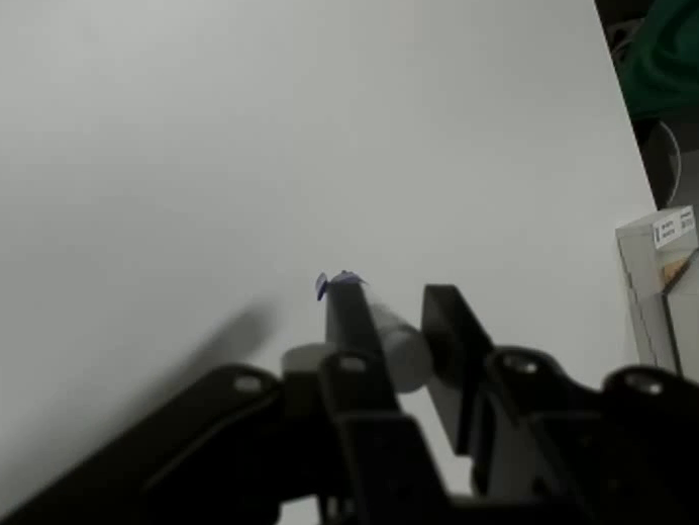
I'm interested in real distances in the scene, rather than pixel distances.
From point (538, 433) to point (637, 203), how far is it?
79.1cm

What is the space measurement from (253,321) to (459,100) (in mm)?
256

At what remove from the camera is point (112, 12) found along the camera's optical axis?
25.2 centimetres

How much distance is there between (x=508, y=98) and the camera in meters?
0.561

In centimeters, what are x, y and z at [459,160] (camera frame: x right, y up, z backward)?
(6.8, 6.4, -47.6)

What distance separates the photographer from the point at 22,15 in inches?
8.73

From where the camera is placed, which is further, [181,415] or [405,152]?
[405,152]

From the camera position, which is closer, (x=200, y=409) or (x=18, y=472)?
(x=200, y=409)

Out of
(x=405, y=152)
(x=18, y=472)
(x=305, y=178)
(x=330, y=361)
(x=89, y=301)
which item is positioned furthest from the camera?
(x=405, y=152)

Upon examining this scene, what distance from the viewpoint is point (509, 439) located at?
0.117 metres

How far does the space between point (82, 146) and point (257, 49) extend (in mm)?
111

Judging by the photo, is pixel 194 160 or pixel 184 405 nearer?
pixel 184 405

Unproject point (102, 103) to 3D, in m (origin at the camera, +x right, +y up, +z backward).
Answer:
(-0.084, 0.054, -0.244)

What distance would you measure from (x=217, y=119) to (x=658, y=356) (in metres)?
0.615

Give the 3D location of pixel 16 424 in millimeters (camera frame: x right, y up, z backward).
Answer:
(-95, -47, -204)

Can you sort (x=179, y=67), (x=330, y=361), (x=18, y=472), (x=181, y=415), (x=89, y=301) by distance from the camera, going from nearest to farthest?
(x=181, y=415) → (x=330, y=361) → (x=18, y=472) → (x=89, y=301) → (x=179, y=67)

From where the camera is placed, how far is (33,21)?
224 mm

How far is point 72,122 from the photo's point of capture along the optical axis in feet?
0.763

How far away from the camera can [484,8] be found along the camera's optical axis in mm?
547

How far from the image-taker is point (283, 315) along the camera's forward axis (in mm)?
311

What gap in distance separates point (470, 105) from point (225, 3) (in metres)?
0.237

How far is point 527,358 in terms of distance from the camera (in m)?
0.135

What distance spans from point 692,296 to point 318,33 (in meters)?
0.535
